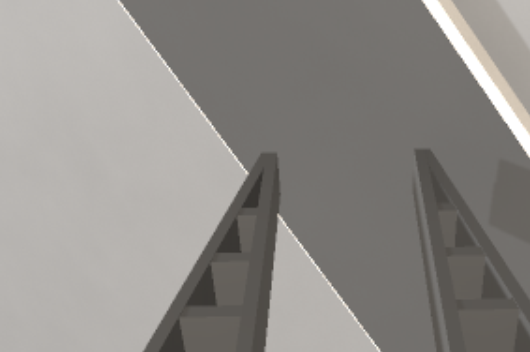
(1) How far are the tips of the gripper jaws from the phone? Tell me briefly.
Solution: About 26 millimetres.
